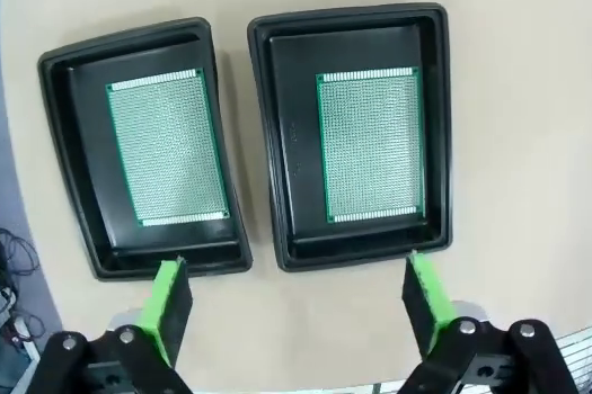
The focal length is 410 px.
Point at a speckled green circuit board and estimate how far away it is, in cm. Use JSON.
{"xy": [370, 146], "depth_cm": 31.4}
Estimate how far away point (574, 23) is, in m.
0.298
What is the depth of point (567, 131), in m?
0.320
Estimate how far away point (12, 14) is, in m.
0.277
